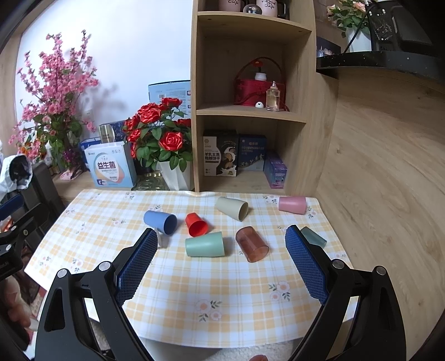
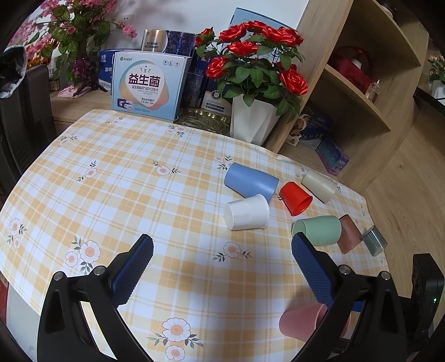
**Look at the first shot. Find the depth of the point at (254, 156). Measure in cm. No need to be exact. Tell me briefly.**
The point at (254, 156) is at a depth of 92 cm.

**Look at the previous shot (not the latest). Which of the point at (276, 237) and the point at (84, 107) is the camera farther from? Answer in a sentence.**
Between the point at (84, 107) and the point at (276, 237), the one that lies farther from the camera is the point at (84, 107).

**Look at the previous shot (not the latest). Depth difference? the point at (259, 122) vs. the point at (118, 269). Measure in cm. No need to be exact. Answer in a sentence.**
Along the optical axis, the point at (259, 122) lies beyond the point at (118, 269) by 82 cm.

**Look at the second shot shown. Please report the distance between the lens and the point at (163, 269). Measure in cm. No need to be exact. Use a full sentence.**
The distance from the camera to the point at (163, 269) comes out to 22 cm.

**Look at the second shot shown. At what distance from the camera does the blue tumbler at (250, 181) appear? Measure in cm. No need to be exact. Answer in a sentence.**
The blue tumbler at (250, 181) lies at roughly 33 cm from the camera.

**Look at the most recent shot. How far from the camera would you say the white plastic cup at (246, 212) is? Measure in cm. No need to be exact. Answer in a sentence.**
The white plastic cup at (246, 212) has a depth from the camera of 28 cm.

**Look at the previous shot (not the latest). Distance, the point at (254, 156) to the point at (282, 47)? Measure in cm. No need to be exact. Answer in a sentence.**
The actual distance between the point at (254, 156) and the point at (282, 47) is close to 64 cm.

